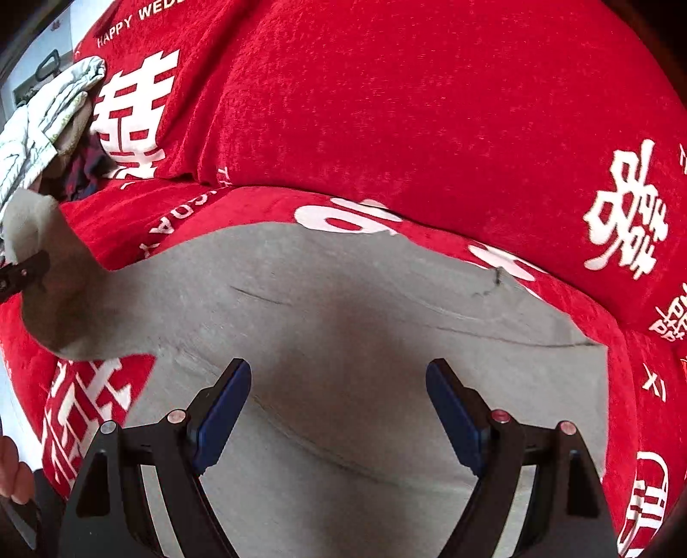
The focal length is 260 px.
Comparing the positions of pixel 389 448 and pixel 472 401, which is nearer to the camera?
pixel 472 401

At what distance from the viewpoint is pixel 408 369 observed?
0.607 feet

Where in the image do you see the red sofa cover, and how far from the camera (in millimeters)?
(387, 107), 215 millimeters

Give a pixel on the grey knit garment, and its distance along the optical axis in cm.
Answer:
[344, 344], 19.6 cm

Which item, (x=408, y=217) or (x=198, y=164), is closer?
(x=408, y=217)

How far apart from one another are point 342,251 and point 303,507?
0.731 feet

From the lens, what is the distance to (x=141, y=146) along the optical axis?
34.5 cm

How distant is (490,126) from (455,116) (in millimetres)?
37

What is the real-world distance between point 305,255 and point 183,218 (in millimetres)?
225

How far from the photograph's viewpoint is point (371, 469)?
0.459 ft

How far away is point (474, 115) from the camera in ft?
0.615

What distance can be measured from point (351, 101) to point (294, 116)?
70mm

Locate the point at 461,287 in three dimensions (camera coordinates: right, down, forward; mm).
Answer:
(123, -6, 243)

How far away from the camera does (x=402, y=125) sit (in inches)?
8.73

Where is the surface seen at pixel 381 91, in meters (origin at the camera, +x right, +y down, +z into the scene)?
(0.045, -0.202, 0.205)

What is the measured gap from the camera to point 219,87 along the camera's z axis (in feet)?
0.882

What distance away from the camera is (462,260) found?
0.916 feet

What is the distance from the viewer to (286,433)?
15.3cm

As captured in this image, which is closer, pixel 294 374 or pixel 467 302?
pixel 294 374
